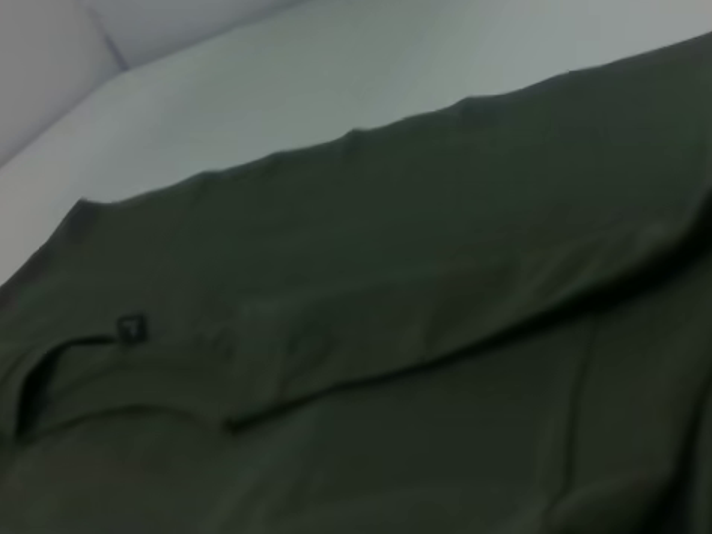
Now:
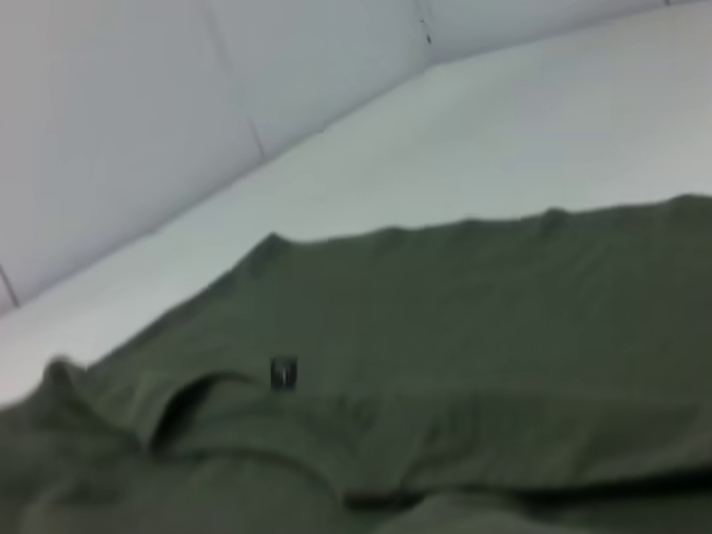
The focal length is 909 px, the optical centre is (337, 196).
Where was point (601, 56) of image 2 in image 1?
[281, 59]
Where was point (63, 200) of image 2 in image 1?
out of view
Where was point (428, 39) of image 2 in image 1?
[109, 45]
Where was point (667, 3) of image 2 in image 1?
out of view
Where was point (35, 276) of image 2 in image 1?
out of view
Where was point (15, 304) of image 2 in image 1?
out of view
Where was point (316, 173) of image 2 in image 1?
out of view
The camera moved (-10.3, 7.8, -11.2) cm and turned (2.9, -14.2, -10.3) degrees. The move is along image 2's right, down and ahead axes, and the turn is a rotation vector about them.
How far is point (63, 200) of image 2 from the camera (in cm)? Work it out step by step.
Same point in image 1: out of view, so can't triangulate
Depth ≈ 103.0 cm
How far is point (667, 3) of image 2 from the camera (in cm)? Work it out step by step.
Same point in image 1: out of view, so can't triangulate
Depth ≈ 117.0 cm
